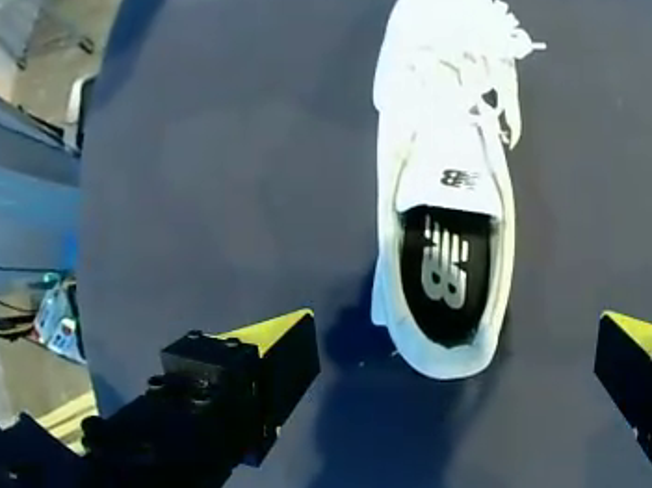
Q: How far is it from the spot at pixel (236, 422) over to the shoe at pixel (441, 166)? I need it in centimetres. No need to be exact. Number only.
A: 15
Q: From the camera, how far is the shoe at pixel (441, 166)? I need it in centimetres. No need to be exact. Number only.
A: 18
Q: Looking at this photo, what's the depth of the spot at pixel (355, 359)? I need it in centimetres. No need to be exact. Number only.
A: 30
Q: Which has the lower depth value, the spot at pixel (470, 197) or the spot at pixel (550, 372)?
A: spot at pixel (470, 197)
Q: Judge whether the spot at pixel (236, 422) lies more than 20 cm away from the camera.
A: no
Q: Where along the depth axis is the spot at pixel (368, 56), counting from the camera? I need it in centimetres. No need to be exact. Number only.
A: 30
